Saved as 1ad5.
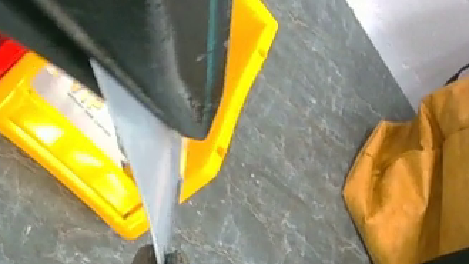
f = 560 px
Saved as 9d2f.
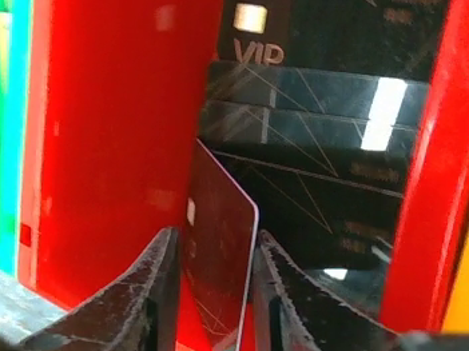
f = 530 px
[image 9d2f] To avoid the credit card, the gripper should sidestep left.
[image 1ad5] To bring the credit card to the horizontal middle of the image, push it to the right.
